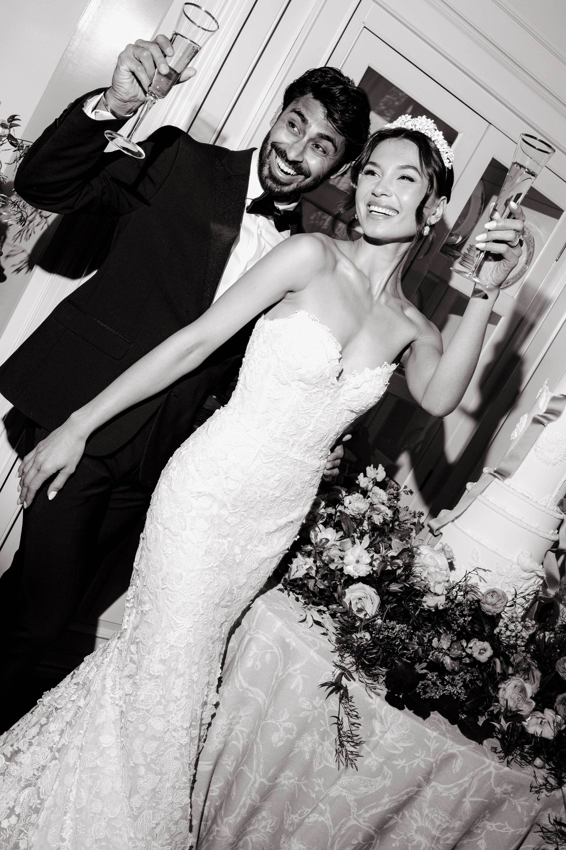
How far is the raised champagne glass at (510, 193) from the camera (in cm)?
108.0
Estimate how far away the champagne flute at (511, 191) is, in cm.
108.0
